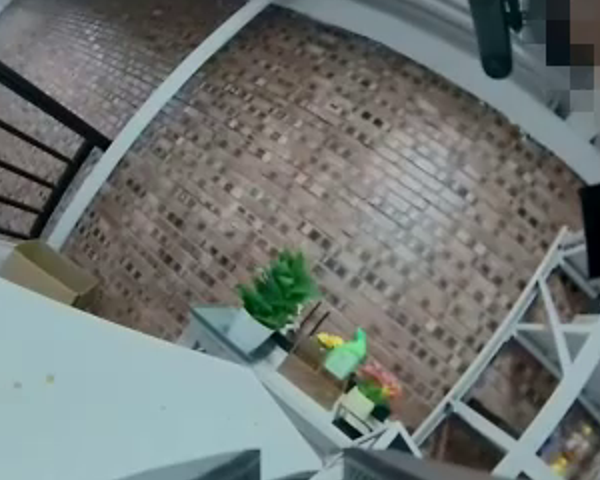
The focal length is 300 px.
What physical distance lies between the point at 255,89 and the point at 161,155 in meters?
0.628

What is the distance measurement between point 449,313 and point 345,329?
1.499 ft

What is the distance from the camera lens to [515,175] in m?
1.310

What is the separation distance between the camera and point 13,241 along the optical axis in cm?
140.9

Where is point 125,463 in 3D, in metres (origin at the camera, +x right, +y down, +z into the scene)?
(-0.164, 0.200, 0.204)

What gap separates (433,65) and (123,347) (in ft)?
6.114

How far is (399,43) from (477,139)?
0.708 m

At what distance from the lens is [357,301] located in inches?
49.95

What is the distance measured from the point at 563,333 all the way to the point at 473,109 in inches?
46.05

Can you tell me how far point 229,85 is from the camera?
5.450 feet

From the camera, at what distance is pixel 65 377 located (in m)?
0.244

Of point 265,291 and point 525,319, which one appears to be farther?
point 525,319

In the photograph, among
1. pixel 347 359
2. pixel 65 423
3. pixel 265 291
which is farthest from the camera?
pixel 347 359

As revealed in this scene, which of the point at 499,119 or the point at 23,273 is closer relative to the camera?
the point at 23,273

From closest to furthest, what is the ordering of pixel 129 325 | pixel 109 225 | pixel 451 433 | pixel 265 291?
pixel 265 291 → pixel 451 433 → pixel 129 325 → pixel 109 225

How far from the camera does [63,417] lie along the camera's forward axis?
20.0 cm

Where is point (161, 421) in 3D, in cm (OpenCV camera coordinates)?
(-16.6, 20.8, 29.2)

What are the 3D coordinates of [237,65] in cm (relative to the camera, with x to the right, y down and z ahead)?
(-35.7, -104.1, 169.4)

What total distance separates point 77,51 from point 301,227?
257.2cm

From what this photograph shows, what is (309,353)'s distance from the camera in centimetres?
85.8

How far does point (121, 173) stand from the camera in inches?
64.07

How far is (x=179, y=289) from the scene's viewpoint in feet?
4.571

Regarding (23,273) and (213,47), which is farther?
(213,47)
